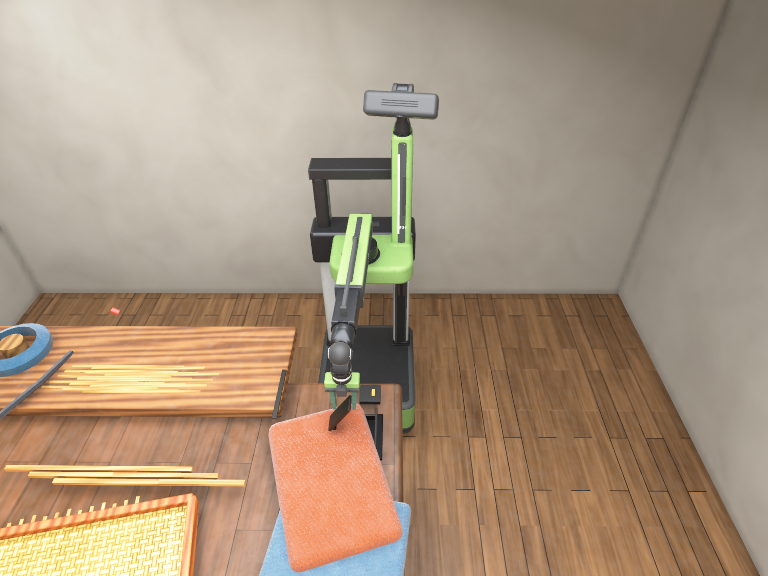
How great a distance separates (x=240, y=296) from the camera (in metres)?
3.469

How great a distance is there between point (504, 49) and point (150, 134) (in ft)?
6.206

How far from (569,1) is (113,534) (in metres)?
2.723

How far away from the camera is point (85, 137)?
2.775 meters

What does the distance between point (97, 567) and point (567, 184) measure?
2741 mm

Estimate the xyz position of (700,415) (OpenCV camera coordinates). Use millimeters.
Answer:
(1560, 629, 2518)

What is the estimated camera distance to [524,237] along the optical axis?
3158mm

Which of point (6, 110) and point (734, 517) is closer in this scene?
point (734, 517)

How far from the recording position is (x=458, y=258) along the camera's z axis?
3.272 meters

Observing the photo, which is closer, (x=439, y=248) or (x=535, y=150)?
(x=535, y=150)

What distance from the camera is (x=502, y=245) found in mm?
3200

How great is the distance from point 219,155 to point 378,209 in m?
0.943

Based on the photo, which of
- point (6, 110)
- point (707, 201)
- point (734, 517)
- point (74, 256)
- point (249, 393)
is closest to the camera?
point (249, 393)

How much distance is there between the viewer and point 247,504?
1.610 meters

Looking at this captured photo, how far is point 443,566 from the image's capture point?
2.149 m

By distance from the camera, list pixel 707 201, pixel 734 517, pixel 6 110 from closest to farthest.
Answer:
pixel 734 517, pixel 707 201, pixel 6 110

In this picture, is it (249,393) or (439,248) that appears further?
(439,248)

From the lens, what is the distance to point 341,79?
255.3 centimetres

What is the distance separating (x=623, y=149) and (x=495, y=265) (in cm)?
99.3

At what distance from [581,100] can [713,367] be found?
57.23 inches

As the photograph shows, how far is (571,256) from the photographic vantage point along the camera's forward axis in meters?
3.247

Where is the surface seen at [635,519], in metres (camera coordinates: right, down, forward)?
(1.127, 1.038, 2.289)

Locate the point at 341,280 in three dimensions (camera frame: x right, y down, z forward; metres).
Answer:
(-0.147, -0.026, 1.764)
